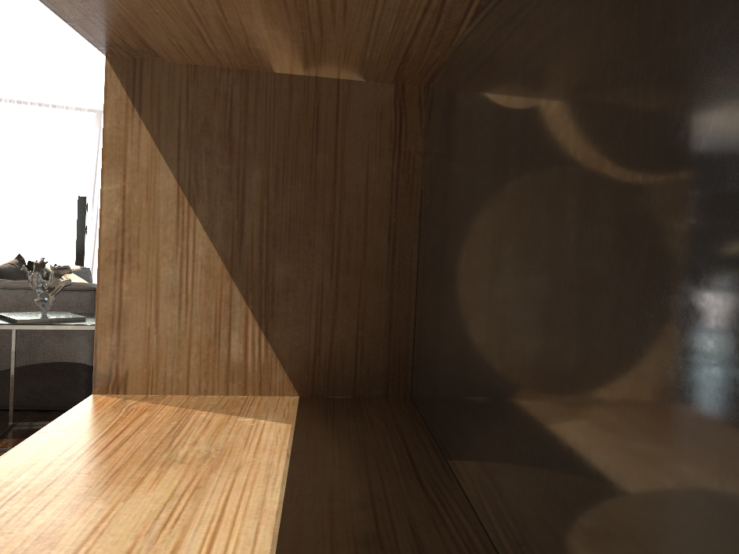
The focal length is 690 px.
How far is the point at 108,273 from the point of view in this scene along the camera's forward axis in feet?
2.01

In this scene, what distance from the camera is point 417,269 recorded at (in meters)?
0.63

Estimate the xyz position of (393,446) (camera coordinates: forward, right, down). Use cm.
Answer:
(48, 2, 12)

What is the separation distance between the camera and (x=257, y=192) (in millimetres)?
616

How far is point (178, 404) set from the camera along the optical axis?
0.59m

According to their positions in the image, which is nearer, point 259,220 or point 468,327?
point 468,327

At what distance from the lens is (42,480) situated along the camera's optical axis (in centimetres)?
41

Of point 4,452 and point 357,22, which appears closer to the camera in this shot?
point 357,22

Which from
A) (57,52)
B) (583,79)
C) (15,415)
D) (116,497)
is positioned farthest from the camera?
(57,52)

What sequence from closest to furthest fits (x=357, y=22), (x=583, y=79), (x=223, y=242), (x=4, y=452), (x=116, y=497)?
(x=583, y=79)
(x=116, y=497)
(x=357, y=22)
(x=223, y=242)
(x=4, y=452)

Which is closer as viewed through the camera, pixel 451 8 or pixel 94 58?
pixel 451 8

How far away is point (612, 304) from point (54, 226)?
9.83m

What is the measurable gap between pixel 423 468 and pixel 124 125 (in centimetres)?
38

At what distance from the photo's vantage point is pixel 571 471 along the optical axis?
23 cm

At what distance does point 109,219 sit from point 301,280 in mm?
166

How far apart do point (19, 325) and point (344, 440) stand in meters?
3.12

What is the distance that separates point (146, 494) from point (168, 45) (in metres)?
0.34

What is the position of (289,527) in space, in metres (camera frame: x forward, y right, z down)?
(0.35, -0.04, 0.12)

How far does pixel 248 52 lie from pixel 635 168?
16.8 inches

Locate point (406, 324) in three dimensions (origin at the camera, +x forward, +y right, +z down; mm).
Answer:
(631, 34, 43)

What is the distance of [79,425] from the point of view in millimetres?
519

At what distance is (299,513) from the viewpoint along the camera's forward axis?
0.36 m

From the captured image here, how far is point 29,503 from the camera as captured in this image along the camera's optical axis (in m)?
0.37
